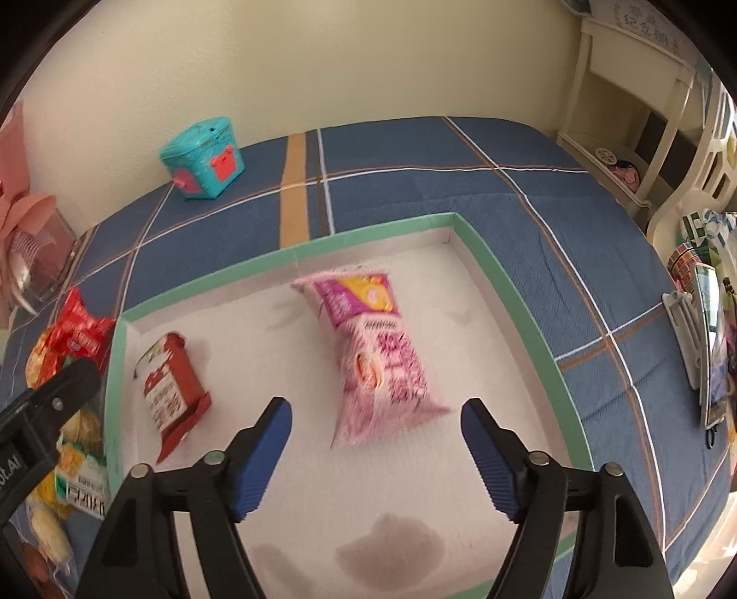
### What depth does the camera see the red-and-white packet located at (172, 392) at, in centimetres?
The red-and-white packet located at (172, 392) has a depth from the camera of 14.2 cm.

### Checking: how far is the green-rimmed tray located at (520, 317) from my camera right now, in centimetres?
From the viewpoint of this photo, the green-rimmed tray located at (520, 317) is 16.0 cm away.

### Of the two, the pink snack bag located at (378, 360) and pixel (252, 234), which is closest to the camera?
When the pink snack bag located at (378, 360) and pixel (252, 234) are compared by distance to the camera, the closer is the pink snack bag located at (378, 360).

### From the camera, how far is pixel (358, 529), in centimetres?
Along the camera's viewing axis, pixel (358, 529) is 12.7 cm out.

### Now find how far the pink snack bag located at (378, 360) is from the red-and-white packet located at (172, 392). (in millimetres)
The red-and-white packet located at (172, 392) and the pink snack bag located at (378, 360) are 132 mm apart.

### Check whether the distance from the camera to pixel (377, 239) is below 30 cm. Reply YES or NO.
YES

